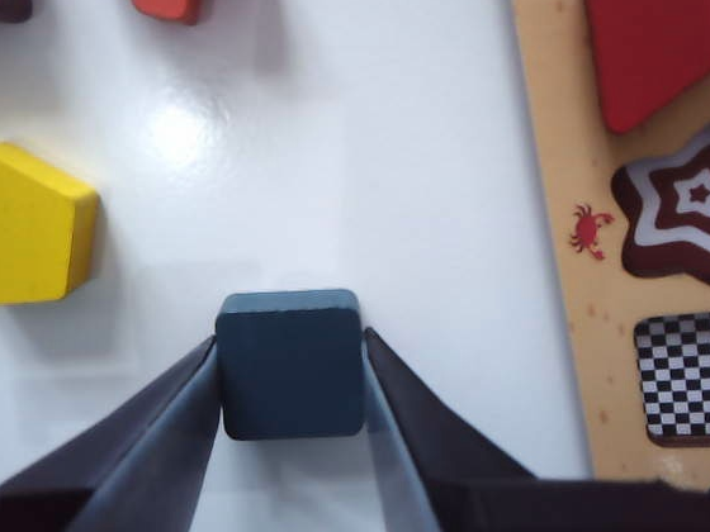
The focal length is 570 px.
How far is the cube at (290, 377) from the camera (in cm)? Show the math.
Physical size ~ 2.9 cm
Endpoints: (287, 292), (293, 438)
Apparent size = sqrt((293 - 287)**2 + (438 - 292)**2) = 146 px
Distance = focal length * physical size / apparent size = 570 * 2.9 / 146 = 11.3 cm
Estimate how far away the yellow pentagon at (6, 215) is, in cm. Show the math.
Physical size ~ 3.2 cm
Endpoints: (6, 143), (6, 304)
Apparent size = 304 - 143 = 161 px
Distance = focal length * physical size / apparent size = 570 * 3.2 / 161 = 11.3 cm
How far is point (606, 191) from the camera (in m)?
0.12
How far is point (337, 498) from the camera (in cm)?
14.3
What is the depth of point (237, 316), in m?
0.11
